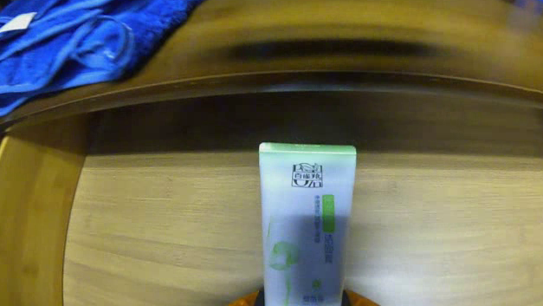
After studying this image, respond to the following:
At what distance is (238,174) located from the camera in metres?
0.207

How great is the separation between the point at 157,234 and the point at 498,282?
26.0 centimetres

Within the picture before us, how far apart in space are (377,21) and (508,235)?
188 mm

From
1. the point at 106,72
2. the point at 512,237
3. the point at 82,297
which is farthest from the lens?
the point at 82,297

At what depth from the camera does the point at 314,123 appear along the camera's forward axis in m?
0.215

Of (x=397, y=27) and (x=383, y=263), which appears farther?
(x=383, y=263)

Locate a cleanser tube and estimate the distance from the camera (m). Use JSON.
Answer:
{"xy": [305, 244], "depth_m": 0.107}

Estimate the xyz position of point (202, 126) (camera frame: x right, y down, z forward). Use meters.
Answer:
(-0.058, -0.027, 0.234)

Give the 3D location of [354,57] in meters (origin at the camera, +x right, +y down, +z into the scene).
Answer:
(0.029, -0.041, 0.096)

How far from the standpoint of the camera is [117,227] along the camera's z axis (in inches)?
8.15

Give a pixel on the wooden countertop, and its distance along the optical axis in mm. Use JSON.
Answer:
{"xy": [349, 28], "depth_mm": 107}

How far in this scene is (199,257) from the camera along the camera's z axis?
18.4cm

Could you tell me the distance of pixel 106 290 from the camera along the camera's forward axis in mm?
183

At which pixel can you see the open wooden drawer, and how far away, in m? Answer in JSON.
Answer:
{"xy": [159, 244], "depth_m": 0.194}

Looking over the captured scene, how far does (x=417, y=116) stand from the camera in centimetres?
20.2

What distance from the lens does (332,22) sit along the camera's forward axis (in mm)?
110

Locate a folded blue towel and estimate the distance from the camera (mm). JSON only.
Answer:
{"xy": [100, 22], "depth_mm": 93}

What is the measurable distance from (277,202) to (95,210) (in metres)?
0.202

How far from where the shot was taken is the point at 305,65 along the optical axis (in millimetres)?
97

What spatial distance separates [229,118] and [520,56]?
20.8 cm

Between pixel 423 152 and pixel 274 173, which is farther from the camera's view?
pixel 423 152
